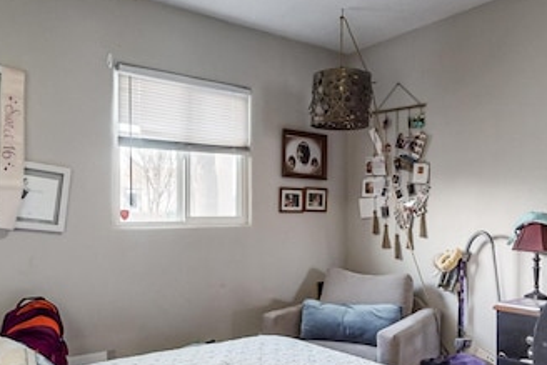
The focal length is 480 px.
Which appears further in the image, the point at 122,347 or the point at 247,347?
the point at 122,347

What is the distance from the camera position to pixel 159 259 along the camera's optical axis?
9.68ft

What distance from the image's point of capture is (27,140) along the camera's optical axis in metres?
2.43

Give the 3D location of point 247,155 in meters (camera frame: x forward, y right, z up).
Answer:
(3.52, -0.21, 0.19)

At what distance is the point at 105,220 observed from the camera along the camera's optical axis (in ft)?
8.93

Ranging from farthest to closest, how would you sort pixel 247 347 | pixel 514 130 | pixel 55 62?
pixel 514 130 > pixel 55 62 > pixel 247 347

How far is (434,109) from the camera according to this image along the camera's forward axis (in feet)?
12.0

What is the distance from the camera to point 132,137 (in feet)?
9.58

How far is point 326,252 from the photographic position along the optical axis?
3.98 m

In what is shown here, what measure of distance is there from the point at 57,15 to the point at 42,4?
0.10 metres

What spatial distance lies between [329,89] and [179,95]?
99 cm

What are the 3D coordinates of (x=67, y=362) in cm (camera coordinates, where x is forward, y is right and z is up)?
(223, -105, -91)

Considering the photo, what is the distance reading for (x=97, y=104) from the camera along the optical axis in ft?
8.96

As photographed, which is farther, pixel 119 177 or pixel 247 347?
pixel 119 177

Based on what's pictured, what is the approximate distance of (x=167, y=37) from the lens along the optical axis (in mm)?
3094

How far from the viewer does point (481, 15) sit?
3446mm

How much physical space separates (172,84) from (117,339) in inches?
65.8

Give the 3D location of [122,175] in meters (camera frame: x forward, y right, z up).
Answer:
(2.88, -0.96, 0.04)

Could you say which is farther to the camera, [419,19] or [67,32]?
[419,19]

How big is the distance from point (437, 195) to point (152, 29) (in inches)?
90.0

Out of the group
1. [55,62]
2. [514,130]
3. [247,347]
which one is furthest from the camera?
[514,130]

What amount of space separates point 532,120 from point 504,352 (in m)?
1.41

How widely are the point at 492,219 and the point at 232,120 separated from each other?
1.85 m
